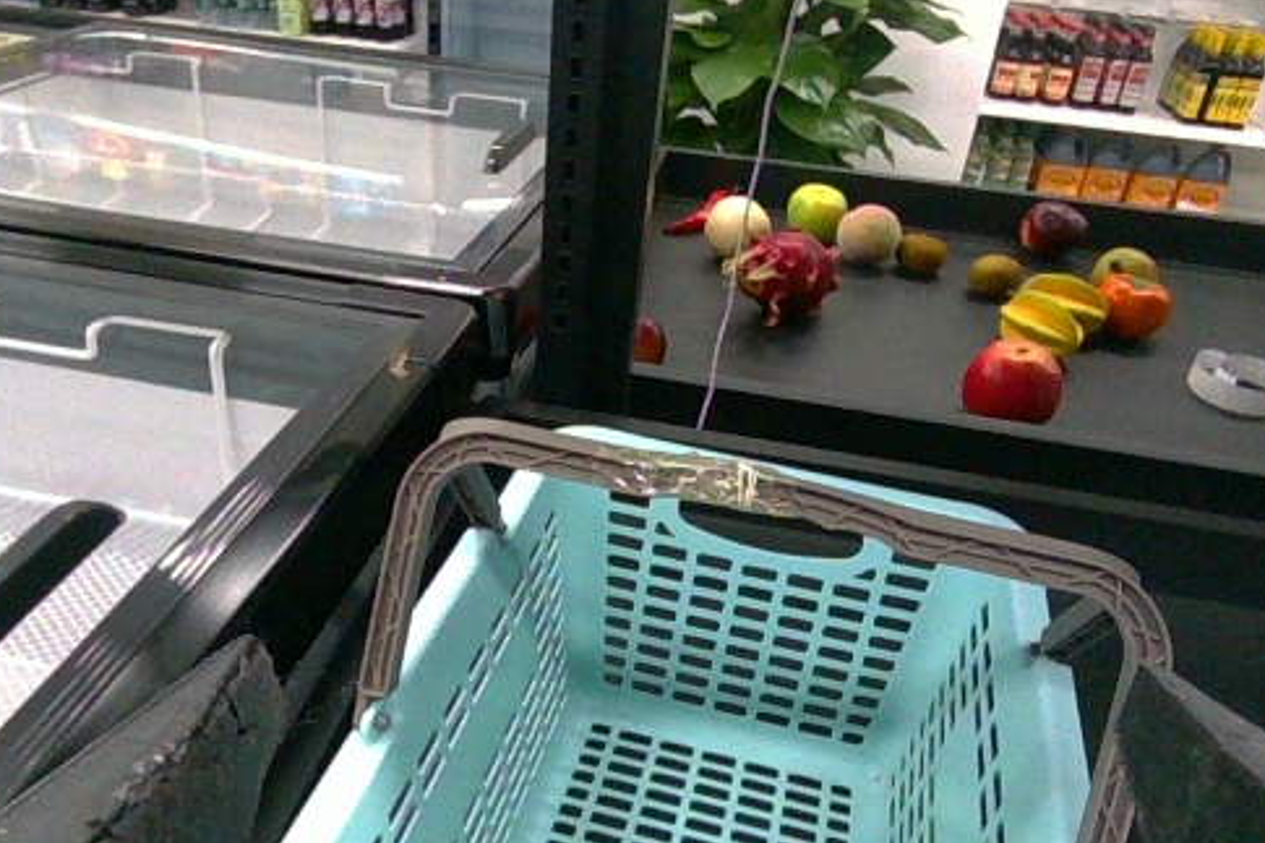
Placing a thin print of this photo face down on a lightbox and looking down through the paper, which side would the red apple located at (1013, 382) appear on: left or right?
Left
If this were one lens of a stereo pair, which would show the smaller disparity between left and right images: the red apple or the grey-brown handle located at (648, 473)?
The red apple
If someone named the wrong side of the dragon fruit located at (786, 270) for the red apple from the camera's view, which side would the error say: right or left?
Left
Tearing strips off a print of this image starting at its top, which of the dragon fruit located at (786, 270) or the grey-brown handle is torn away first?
The dragon fruit
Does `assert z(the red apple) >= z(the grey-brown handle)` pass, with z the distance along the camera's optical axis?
Yes
